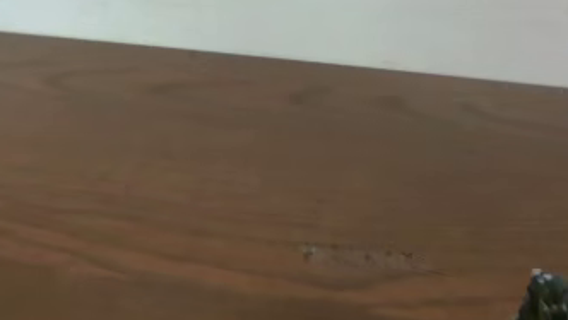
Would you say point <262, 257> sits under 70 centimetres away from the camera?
Yes.

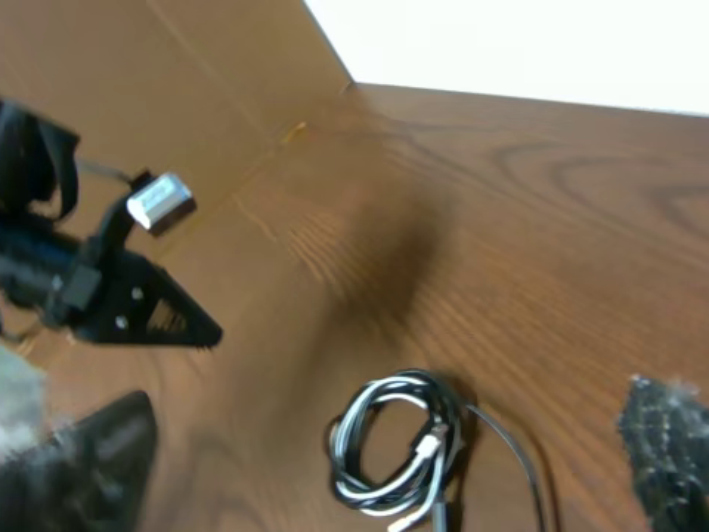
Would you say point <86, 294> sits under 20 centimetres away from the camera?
No.

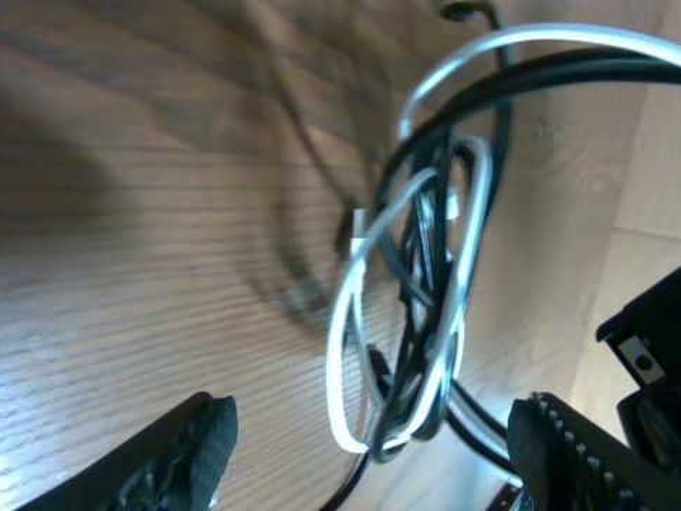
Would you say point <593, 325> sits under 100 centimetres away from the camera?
Yes.

